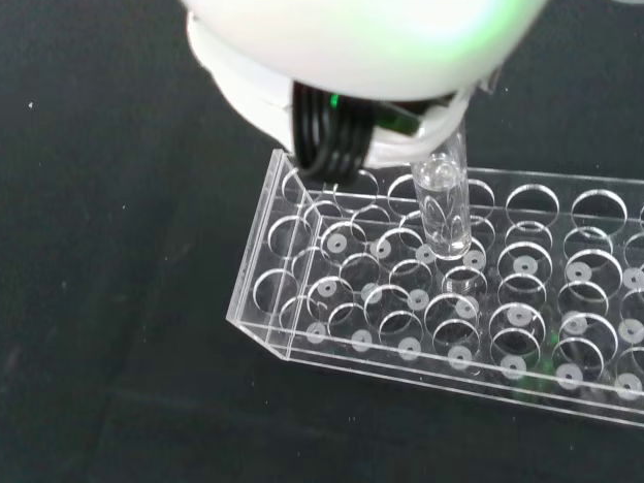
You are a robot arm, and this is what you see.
1. What's the camera's distance to the spot at pixel column 49, row 347? No need to be exact. Use a full sentence.
The estimated depth of the spot at pixel column 49, row 347 from the camera is 36 centimeters.
2. Of the rack at column 444, row 295 and the spot at pixel column 33, row 269, which lies nearer to the camera? Use a full sentence.
The rack at column 444, row 295 and the spot at pixel column 33, row 269 differ in depth, and the closer of them is the rack at column 444, row 295.
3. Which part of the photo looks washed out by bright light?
The top, on the white gripper
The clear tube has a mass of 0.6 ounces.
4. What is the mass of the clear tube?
The clear tube has a mass of 0.6 ounces.
5. Is the spot at pixel column 493, row 369 more distant from the camera than 10 centimeters?
Yes
6. Quick one: depth of the spot at pixel column 479, row 348? No need to be exact. Use a full sentence.
The spot at pixel column 479, row 348 lies at roughly 30 centimeters from the camera.
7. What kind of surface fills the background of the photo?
The background is a dark, nearly black surface with a few pale specks.
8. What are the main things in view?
A white gripper, a clear rack and a clear tube
